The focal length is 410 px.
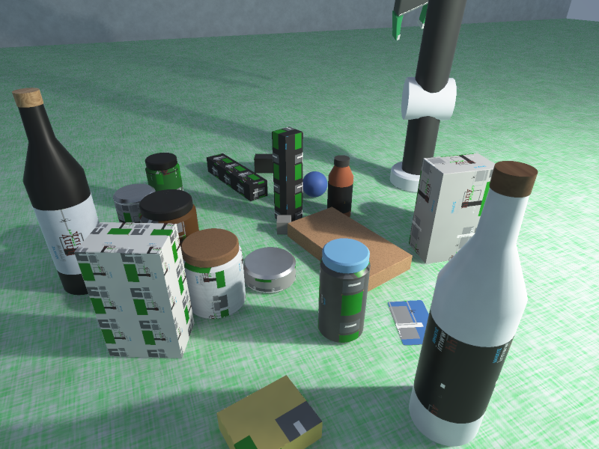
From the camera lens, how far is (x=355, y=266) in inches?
19.24

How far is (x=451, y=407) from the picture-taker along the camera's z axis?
406 millimetres

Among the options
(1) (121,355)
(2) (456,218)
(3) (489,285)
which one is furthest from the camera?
(2) (456,218)

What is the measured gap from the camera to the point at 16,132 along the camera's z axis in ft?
4.223

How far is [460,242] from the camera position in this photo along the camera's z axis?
701mm

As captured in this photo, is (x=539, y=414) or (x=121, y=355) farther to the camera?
(x=121, y=355)

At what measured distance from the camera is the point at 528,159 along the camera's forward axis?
1.111m

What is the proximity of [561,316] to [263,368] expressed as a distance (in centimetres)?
43.6

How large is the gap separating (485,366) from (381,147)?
2.919ft

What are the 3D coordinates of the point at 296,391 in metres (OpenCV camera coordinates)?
(-0.003, 0.186, 0.458)

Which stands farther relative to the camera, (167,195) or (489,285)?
(167,195)

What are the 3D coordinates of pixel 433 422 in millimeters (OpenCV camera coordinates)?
(139, 205, 428)

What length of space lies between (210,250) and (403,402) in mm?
306

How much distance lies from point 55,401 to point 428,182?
1.945 feet

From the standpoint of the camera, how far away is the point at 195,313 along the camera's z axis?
595 millimetres

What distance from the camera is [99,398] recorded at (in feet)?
1.589

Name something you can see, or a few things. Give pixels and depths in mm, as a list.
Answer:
- card (409, 320): 592 mm
- ball (314, 184): 883 mm
- box (237, 176): 918 mm

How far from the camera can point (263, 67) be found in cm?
217.6
